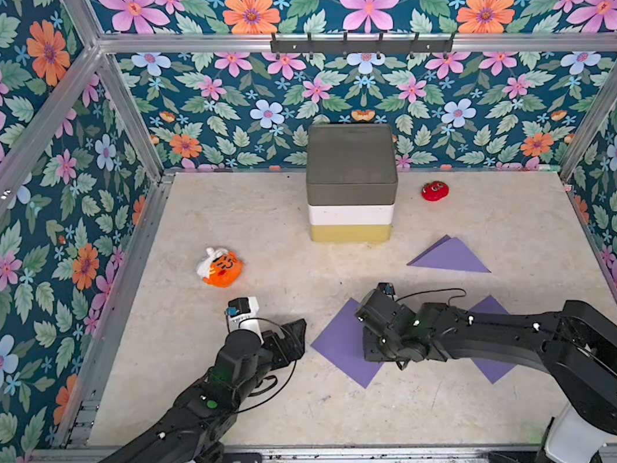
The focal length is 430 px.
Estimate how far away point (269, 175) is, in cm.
122.7
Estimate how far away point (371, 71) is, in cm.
102.9
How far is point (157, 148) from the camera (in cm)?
121.3
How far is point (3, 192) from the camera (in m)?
0.68
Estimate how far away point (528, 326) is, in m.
0.53
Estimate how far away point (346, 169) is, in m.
1.21
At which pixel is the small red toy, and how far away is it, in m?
(434, 192), 1.139 m
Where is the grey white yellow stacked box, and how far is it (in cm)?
(353, 169), 118.9 cm
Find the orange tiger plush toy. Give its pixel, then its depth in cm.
(220, 268), 96.4 cm
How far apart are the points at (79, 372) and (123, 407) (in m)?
0.17
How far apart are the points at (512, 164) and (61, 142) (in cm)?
114.9
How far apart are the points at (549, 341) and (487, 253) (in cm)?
57.8
